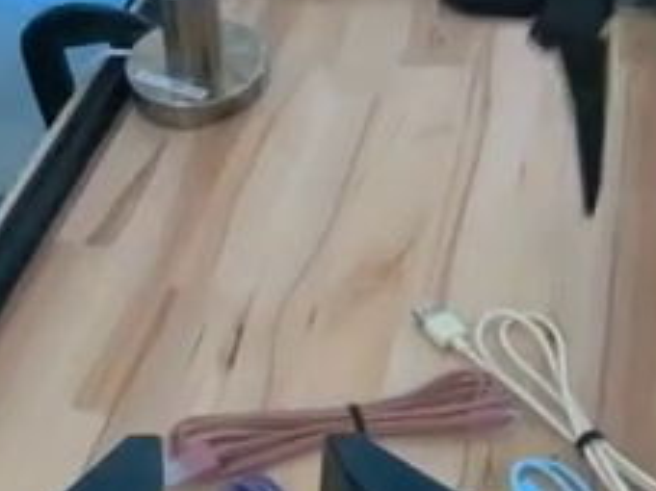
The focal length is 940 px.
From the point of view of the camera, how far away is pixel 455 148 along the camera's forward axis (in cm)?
59.0

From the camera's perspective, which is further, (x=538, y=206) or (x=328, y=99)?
(x=328, y=99)

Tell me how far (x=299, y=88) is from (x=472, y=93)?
0.113 meters

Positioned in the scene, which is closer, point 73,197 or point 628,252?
point 628,252

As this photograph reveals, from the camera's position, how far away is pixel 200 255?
546mm

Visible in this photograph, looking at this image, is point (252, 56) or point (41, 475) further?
point (252, 56)

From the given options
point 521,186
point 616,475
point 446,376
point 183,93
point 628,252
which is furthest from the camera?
point 183,93

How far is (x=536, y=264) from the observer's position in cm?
51.7

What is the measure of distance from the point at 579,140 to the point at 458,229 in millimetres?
153

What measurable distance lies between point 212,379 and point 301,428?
5.9 cm

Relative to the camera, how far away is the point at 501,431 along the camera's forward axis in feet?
1.454

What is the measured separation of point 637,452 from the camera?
432 mm

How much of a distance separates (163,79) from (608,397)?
35.4 centimetres

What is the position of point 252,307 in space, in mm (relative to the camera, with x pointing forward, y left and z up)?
(514, 42, -34)

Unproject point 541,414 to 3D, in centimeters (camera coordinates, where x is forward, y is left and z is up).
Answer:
(44.9, -9.6, -7.8)

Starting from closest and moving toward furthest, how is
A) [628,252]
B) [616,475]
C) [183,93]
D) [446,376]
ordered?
[616,475] < [446,376] < [628,252] < [183,93]

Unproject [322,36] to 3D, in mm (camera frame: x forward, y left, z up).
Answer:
(695, 7, 149)

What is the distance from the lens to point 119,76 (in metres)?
0.662

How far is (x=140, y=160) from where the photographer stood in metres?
0.614

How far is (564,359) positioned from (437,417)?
0.234 ft

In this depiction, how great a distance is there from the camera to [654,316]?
1.590ft

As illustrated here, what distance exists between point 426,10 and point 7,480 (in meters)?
0.446

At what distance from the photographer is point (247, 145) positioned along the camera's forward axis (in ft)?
2.016
